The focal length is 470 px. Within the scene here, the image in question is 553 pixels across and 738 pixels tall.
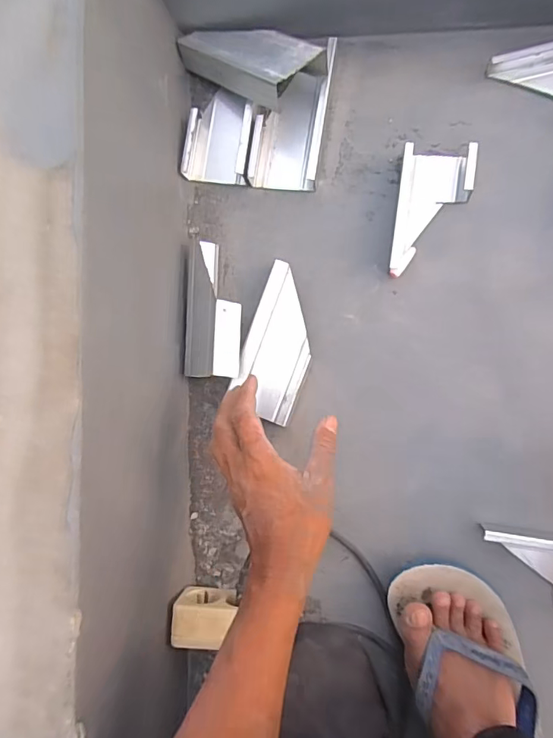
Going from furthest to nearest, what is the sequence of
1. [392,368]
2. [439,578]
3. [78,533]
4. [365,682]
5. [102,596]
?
[392,368] > [439,578] > [365,682] > [102,596] > [78,533]

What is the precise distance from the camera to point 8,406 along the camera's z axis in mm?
364

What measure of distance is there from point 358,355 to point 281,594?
0.908 feet

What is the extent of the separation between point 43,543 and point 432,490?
389 millimetres

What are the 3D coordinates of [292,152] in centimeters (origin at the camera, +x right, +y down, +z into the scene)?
(1.9, -25.7, 56.1)

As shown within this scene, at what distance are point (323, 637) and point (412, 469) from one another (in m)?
0.199

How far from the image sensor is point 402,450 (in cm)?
53.8

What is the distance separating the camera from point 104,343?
0.391 metres

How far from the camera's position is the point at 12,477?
358 mm

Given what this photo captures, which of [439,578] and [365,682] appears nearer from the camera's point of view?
[365,682]

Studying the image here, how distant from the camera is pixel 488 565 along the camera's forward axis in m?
0.503

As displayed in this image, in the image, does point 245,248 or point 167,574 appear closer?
point 167,574

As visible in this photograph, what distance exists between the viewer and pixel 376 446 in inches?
21.45

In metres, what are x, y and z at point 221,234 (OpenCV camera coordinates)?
(-0.066, -0.162, 0.571)

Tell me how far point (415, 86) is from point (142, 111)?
30.5 centimetres

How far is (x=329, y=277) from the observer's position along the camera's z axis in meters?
0.544

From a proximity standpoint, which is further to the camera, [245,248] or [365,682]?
[245,248]

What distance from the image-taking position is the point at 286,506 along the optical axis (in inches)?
14.47

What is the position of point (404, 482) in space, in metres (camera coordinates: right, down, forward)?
(0.145, 0.129, 0.538)

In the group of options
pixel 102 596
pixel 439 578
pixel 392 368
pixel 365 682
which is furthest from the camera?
pixel 392 368

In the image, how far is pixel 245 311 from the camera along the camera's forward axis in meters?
0.539

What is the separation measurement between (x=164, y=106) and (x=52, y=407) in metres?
0.364

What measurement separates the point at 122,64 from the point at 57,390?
12.01 inches
